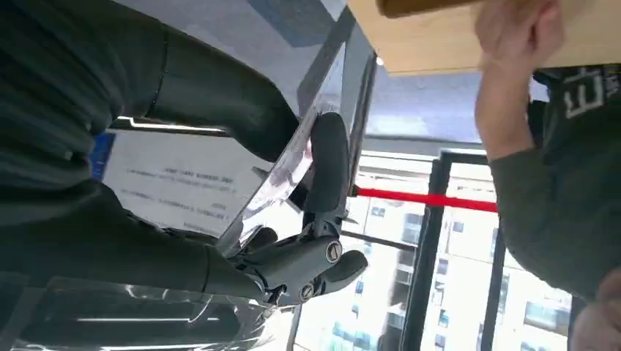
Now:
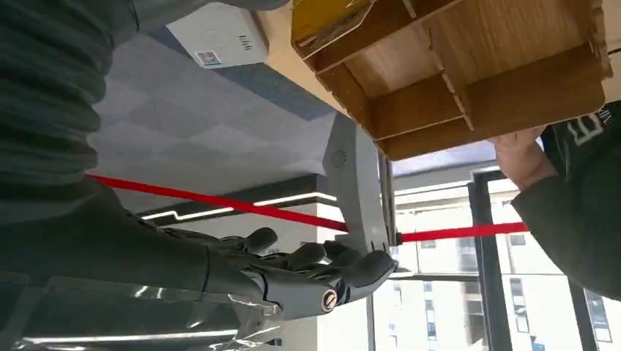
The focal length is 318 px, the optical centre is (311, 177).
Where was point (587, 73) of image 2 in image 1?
out of view
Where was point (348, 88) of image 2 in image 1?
out of view
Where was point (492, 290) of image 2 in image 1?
[423, 264]
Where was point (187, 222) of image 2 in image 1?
[139, 131]
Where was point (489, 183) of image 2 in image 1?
[452, 165]
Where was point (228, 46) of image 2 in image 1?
out of view
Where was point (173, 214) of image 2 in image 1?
[129, 120]
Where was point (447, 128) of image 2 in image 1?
out of view
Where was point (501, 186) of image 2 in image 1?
[461, 170]
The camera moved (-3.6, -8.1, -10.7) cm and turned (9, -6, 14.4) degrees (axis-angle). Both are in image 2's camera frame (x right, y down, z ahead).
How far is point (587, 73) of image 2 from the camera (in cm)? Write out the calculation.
Same point in image 1: out of view, so can't triangulate
Depth ≈ 25.5 cm
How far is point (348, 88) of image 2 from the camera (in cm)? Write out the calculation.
Same point in image 1: out of view, so can't triangulate
Depth ≈ 33.6 cm
